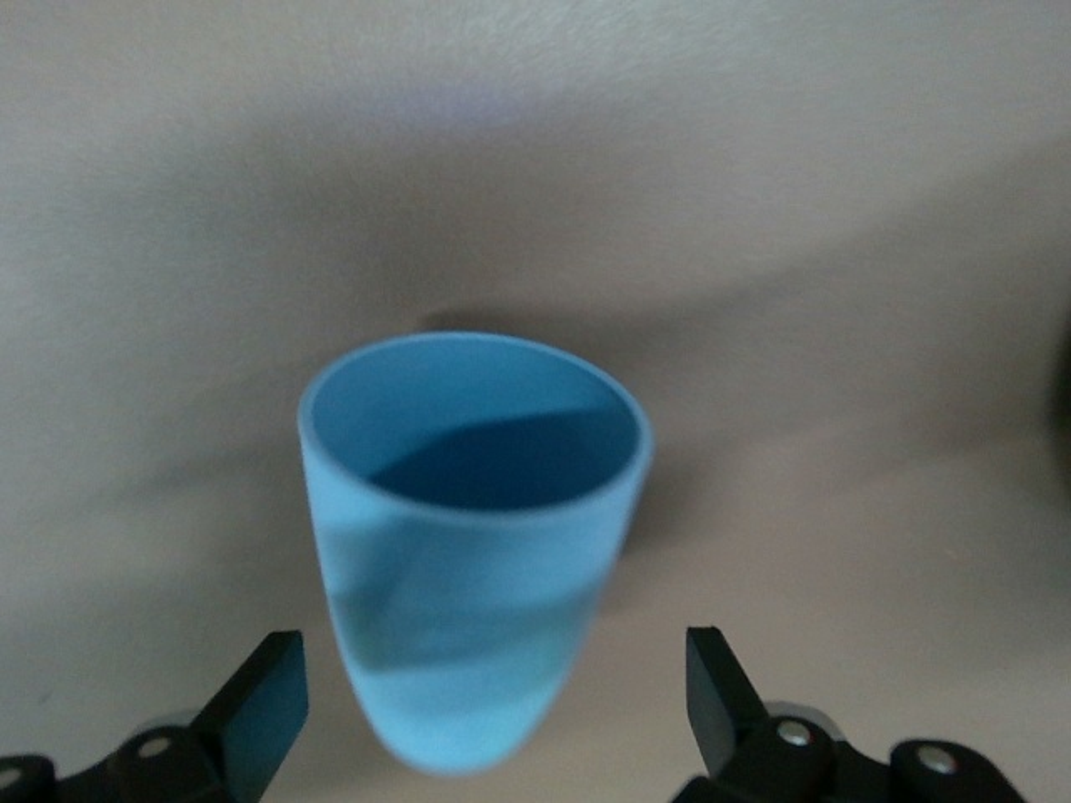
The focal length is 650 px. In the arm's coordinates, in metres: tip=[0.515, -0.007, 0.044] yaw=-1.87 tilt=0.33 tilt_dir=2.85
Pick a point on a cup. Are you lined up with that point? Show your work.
Cup: at (479, 537)
Where the gripper would land: (497, 639)
Gap right in the image ≈ -0.001 m
Gap up in the image ≈ 0.050 m
Image right, in the arm's axes = (cos(yaw), sin(yaw)) = (cos(-1.87), sin(-1.87)) = (-0.295, -0.956)
Image up, in the arm's axes = (-sin(yaw), cos(yaw)) = (0.956, -0.295)
Move = gap right × image right + gap up × image up = -0.001 × (-0.295, -0.956) + 0.050 × (0.956, -0.295) = (0.048, -0.014) m
Goal = tip + move = (0.515, -0.007) + (0.048, -0.014) = (0.563, -0.021) m
Distance to move = √(0.048² + (-0.014)²) = 0.050 m
Lined up (within 0.02 m)? 0.050 ≥ 0.02, so no
